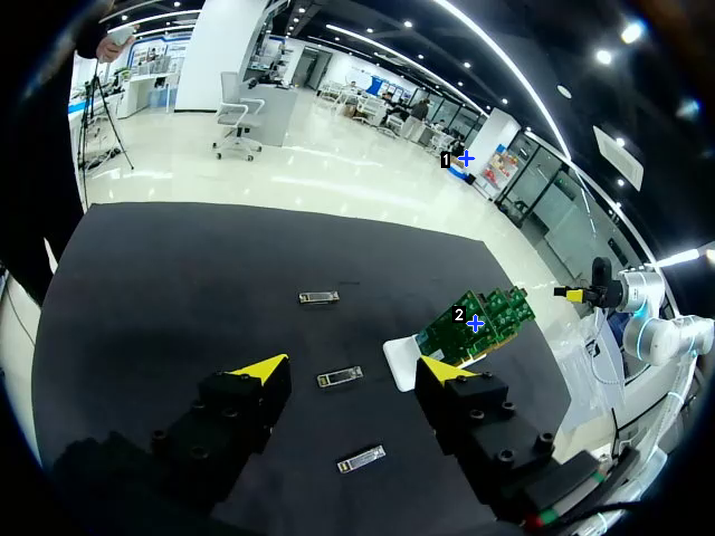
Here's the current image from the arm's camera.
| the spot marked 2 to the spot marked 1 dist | 257.7 inches |
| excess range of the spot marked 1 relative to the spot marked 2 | 199.7 inches |
